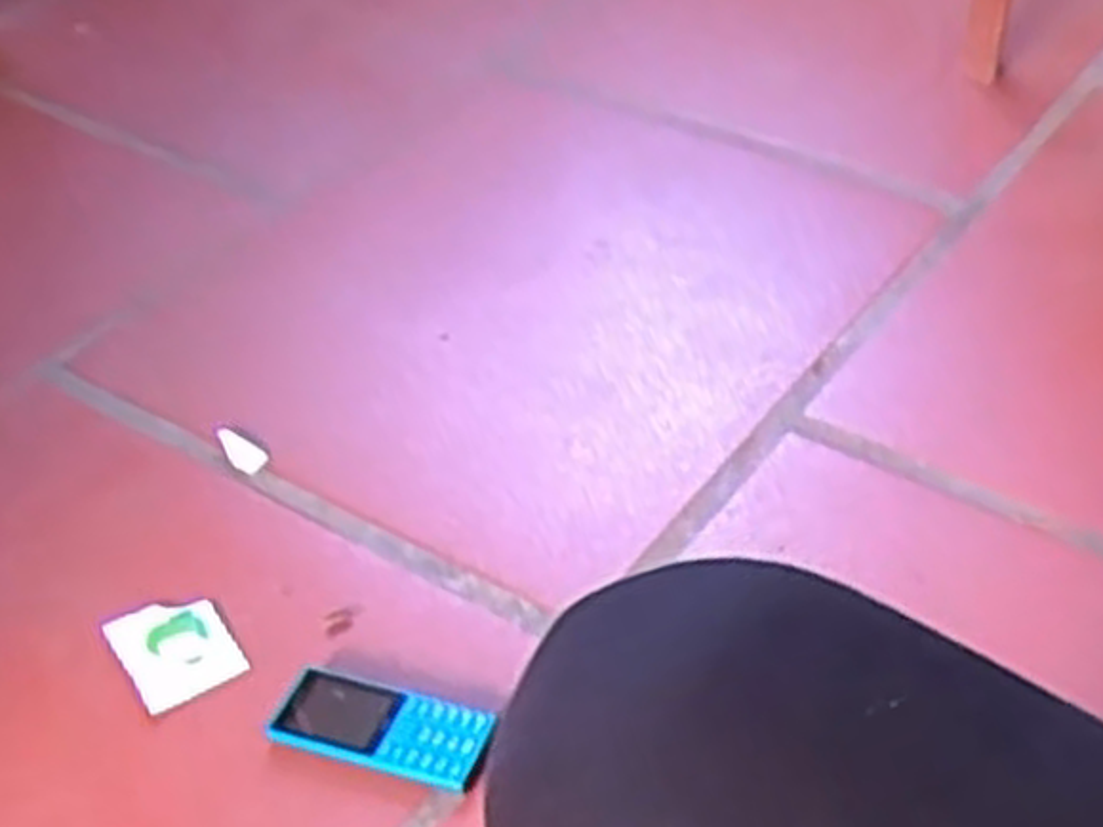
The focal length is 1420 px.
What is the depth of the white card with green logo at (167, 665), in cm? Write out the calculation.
Opposite edges: (124, 672), (226, 622)
Physical size parallel to the image plane ≈ 6.8 cm
Apparent size = √((226 − 124)² + (672 − 622)²) = 114 px
Depth = focal length × physical size / apparent size = 1420 × 6.8 / 114 = 84.7 cm
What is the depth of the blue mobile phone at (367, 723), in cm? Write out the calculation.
Opposite edges: (282, 701), (483, 757)
Physical size parallel to the image plane ≈ 11.8 cm
Apparent size = √((483 − 282)² + (757 − 701)²) = 209 px
Depth = focal length × physical size / apparent size = 1420 × 11.8 / 209 = 80.2 cm
